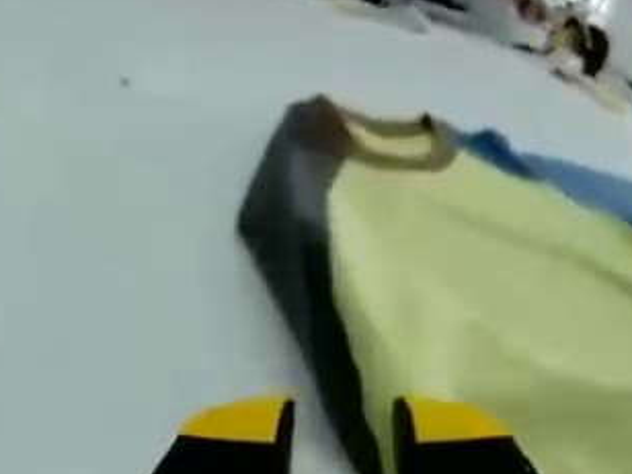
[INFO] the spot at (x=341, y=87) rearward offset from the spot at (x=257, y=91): 61 millimetres
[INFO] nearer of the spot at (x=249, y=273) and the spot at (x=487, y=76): the spot at (x=249, y=273)
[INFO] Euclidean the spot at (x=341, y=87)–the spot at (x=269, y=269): 278 millimetres
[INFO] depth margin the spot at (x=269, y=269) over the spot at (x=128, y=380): 57 millimetres
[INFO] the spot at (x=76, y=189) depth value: 194 millimetres
